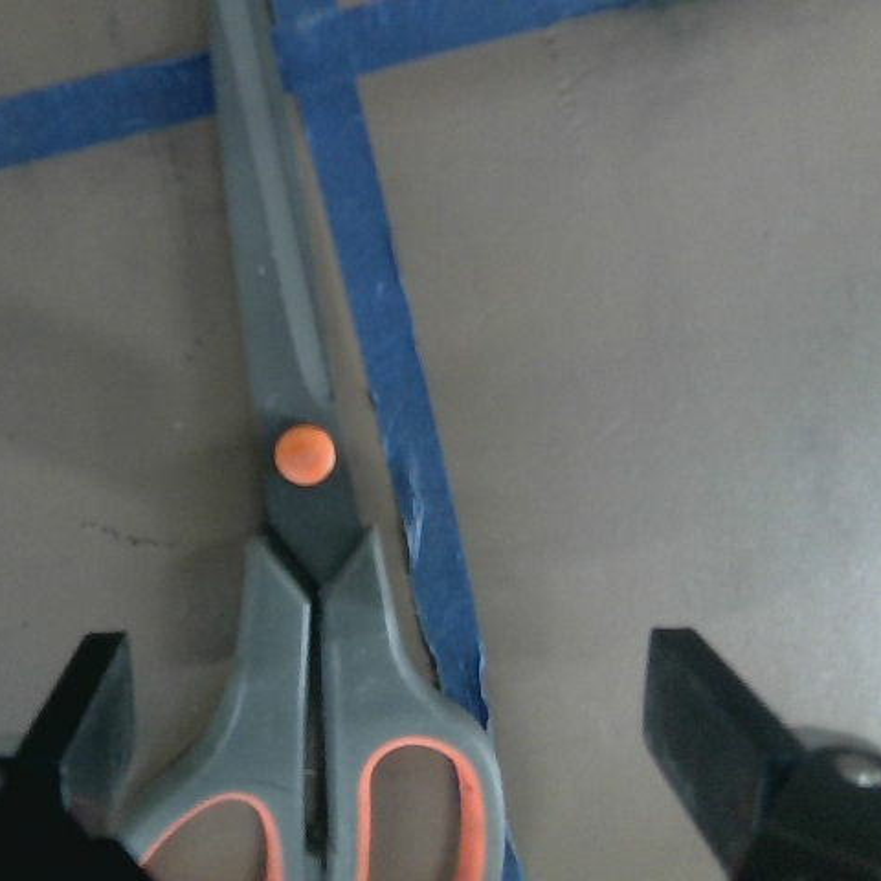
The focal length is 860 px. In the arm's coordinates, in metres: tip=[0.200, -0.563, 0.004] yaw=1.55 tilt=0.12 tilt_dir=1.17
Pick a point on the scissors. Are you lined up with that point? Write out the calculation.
Scissors: at (307, 533)
Going straight down, the gripper lands at: (389, 646)
Gap right in the picture ≈ -0.014 m
Gap up in the picture ≈ 0.023 m
Picture right, in the arm's axes = (cos(yaw), sin(yaw)) = (cos(1.55), sin(1.55)) = (0.021, 1.000)
Picture up, in the arm's axes = (-sin(yaw), cos(yaw)) = (-1.000, 0.021)
Move = gap right * picture right + gap up * picture up = -0.014 * (0.021, 1.000) + 0.023 * (-1.000, 0.021) = (-0.023, -0.014) m
Target = tip + move = (0.200, -0.563) + (-0.023, -0.014) = (0.177, -0.577) m
Length of the move = sqrt((-0.023)^2 + (-0.014)^2) = 0.027 m
Lined up (within 0.02 m)? 0.027 >= 0.02, so no
